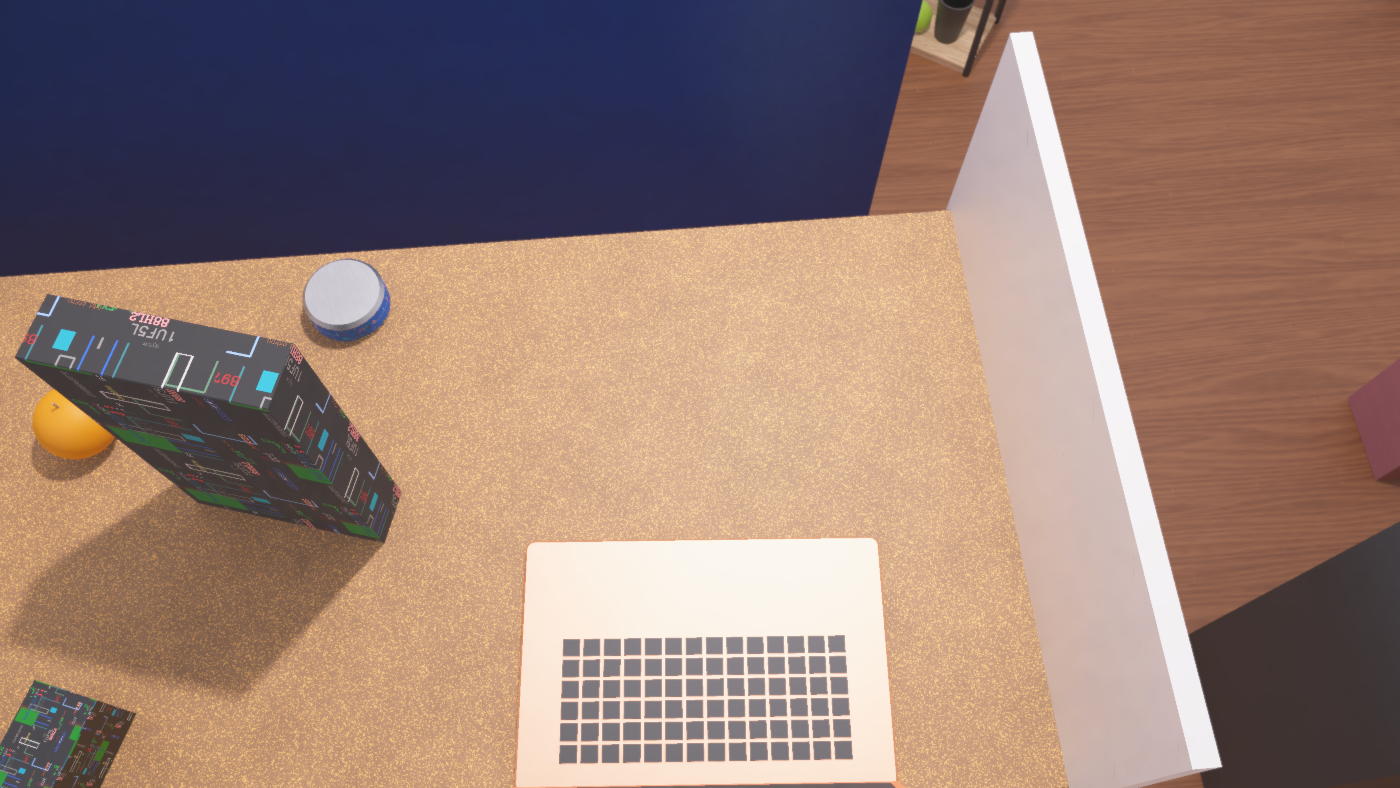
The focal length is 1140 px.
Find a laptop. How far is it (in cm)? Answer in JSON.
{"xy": [705, 665], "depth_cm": 105.2}
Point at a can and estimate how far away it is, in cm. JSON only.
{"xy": [346, 300], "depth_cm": 118.0}
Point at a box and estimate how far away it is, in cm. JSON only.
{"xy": [215, 414], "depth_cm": 84.3}
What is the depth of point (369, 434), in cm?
115.7
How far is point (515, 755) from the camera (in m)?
1.030
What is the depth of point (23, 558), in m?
1.103
